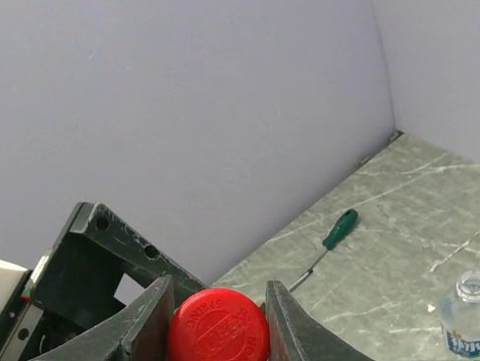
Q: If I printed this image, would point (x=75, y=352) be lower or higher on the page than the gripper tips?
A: lower
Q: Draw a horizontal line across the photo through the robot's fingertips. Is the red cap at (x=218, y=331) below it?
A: yes
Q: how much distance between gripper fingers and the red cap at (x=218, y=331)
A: about 3 cm
